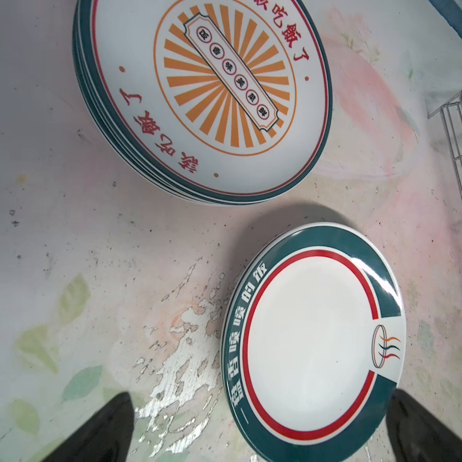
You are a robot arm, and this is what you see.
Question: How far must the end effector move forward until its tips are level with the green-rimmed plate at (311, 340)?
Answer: 13.2 centimeters

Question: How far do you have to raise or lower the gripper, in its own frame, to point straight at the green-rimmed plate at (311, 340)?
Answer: down 10.1 centimeters

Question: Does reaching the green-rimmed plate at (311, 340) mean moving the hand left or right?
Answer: right

